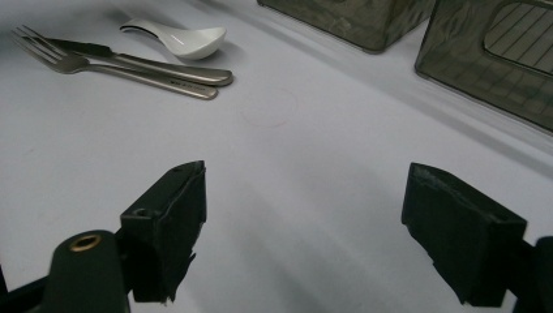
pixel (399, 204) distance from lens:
5.6 in.
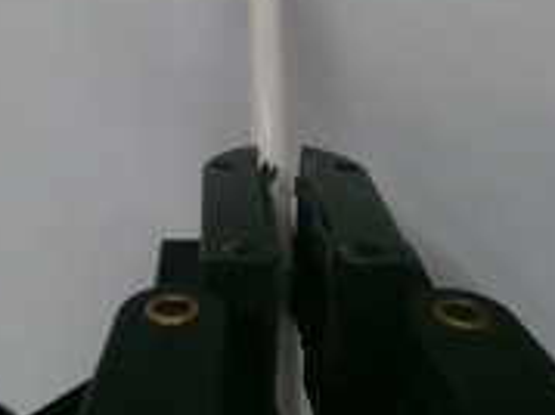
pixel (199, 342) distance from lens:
2.6 in.
